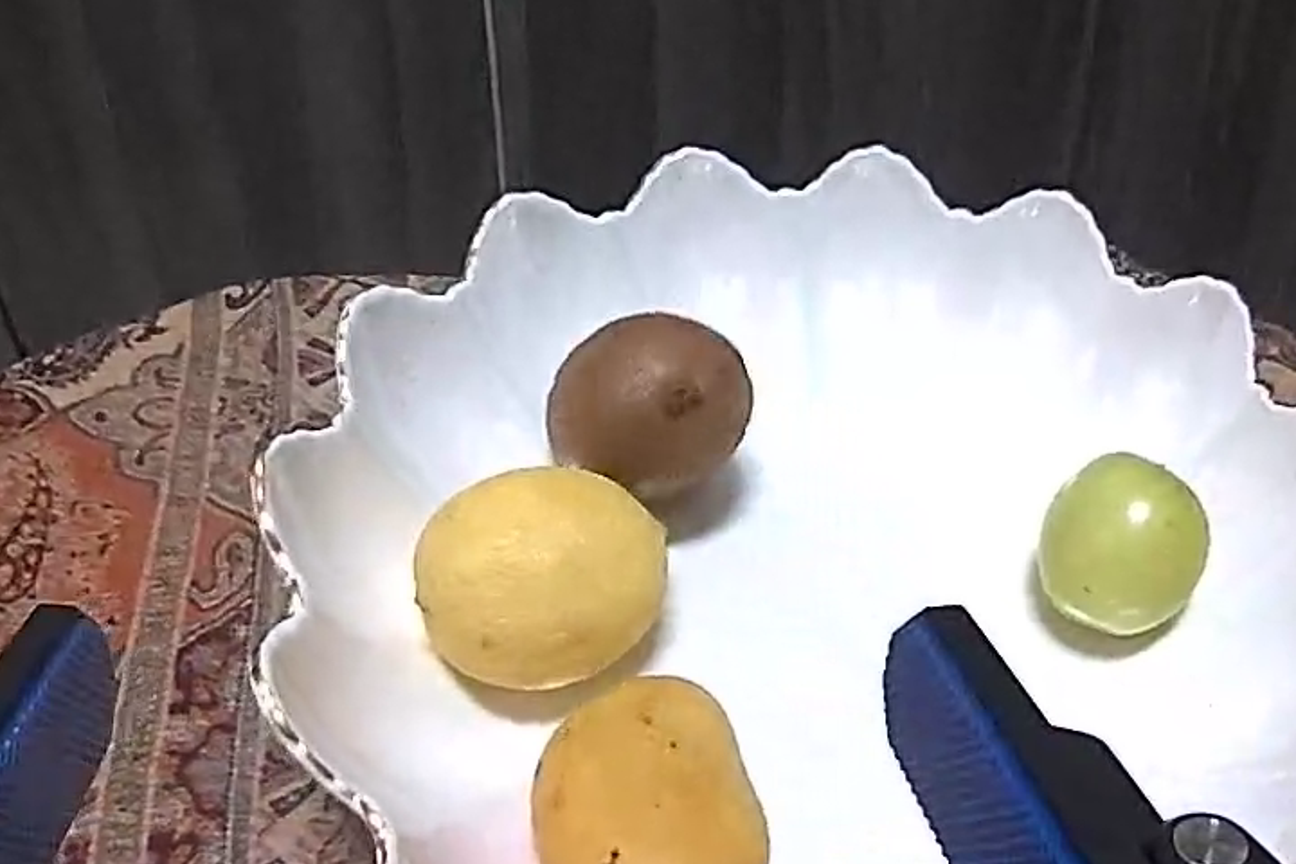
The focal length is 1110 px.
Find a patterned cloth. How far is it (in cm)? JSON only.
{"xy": [153, 539], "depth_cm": 33.4}
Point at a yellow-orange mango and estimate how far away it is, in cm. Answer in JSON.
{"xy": [648, 818], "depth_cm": 20.2}
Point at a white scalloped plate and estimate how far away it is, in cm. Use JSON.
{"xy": [873, 287], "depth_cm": 34.9}
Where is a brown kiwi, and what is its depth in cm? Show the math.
Location: (648, 404)
Edge pixels: (562, 363), (740, 441)
Size in the image = √((740 - 562)² + (441 - 363)²) = 194 px
Physical size ≈ 5.3 cm
Distance from the camera = focal length · physical size / size in the image = 1110 · 5.3 / 194 = 30.3 cm
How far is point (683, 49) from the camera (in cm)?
72.8
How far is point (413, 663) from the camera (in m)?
0.261
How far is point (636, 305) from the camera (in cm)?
35.3
